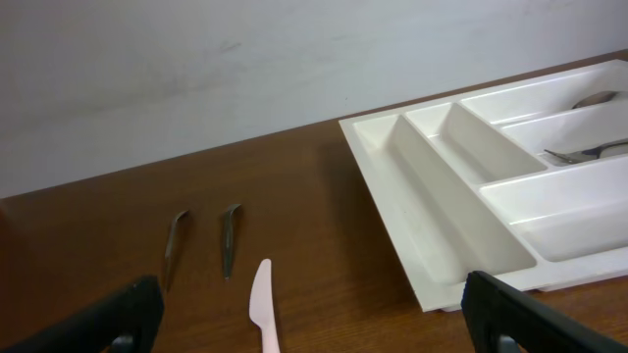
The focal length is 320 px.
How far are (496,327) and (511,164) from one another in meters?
0.323

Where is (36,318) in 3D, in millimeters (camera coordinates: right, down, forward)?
(-293, 148, 333)

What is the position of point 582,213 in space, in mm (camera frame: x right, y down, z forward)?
(264, 36, 312)

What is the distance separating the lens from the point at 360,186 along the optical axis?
418 mm

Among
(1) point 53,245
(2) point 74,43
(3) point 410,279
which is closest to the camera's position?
(3) point 410,279

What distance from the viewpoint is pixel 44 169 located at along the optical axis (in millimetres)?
574

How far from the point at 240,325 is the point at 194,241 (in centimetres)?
14.5

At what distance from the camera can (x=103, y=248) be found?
16.18 inches

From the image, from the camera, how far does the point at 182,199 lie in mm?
476

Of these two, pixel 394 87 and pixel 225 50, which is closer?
pixel 225 50

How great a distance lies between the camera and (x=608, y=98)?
0.459 meters

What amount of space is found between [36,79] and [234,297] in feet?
1.623

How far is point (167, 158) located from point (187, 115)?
99 mm

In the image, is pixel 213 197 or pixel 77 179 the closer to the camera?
pixel 213 197

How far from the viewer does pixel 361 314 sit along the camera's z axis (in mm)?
269

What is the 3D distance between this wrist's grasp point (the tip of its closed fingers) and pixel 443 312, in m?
0.206

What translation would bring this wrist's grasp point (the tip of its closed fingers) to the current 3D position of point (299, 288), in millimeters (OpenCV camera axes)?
(-14, 72, 206)

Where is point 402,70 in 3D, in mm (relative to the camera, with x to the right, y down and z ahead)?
(164, -201, 594)

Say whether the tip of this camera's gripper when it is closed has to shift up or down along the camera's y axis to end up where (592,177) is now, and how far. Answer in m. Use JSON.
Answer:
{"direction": "up", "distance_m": 0.033}

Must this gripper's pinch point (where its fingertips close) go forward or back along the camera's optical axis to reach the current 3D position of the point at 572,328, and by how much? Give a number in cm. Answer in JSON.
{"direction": "back", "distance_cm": 3.5}

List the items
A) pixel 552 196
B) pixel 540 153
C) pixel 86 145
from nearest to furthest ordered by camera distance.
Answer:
pixel 552 196 → pixel 540 153 → pixel 86 145

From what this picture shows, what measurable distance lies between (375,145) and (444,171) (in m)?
0.151

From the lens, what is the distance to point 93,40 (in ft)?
1.602

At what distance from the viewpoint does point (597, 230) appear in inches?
11.48

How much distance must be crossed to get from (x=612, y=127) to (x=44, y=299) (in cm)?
70.7

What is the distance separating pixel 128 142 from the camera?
576 millimetres
